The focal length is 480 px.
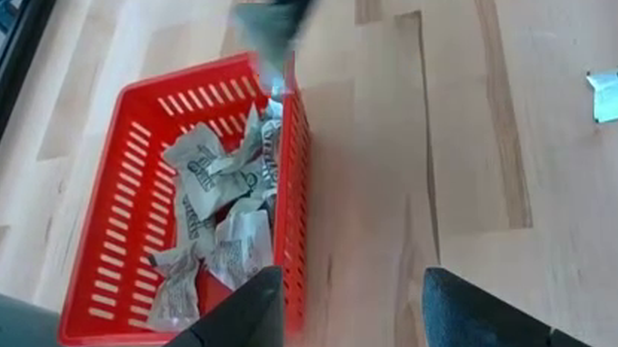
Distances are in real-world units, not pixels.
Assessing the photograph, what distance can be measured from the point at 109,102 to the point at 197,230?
0.545ft

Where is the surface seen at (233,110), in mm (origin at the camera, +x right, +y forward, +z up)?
(-46, 293, 37)

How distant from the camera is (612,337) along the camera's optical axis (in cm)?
18.8

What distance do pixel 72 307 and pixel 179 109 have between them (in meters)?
0.13

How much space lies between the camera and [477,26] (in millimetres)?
289

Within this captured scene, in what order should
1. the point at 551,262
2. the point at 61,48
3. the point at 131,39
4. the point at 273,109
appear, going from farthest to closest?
the point at 61,48 → the point at 131,39 → the point at 273,109 → the point at 551,262

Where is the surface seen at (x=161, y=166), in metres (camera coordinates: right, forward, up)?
(-0.092, 0.301, 0.004)

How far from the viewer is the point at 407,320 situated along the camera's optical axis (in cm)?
22.0

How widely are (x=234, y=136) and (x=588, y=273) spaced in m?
0.21

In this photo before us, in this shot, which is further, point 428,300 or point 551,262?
point 551,262

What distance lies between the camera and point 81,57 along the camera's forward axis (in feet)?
1.41

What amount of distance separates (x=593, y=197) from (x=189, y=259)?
0.674ft

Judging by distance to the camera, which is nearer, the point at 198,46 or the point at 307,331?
the point at 307,331

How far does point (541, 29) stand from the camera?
10.67 inches

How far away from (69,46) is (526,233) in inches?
16.39

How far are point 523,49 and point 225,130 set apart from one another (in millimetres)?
179

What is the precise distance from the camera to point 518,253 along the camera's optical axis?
21.7cm

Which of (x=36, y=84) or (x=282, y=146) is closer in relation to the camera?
(x=282, y=146)

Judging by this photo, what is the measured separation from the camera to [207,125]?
0.30m

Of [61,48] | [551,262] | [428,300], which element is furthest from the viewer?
[61,48]

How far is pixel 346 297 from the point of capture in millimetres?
237

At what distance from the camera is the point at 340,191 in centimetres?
26.8

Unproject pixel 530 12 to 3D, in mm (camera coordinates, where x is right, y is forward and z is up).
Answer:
(127, 280, 92)
